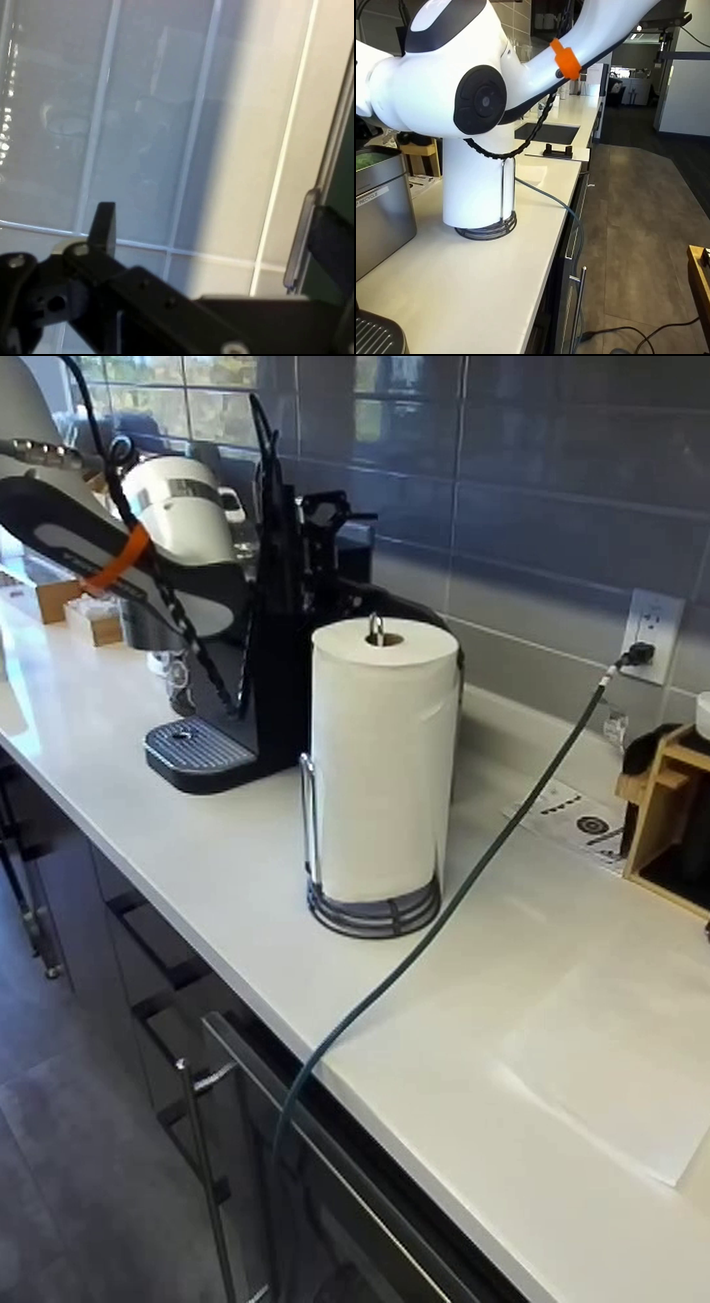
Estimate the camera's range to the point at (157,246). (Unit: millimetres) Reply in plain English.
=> The point at (157,246) appears at a camera distance of 401 mm.
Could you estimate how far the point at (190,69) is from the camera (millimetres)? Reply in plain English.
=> The distance between the lens and the point at (190,69) is 388 mm.
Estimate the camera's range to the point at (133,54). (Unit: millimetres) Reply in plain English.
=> The point at (133,54) sits 375 mm from the camera.
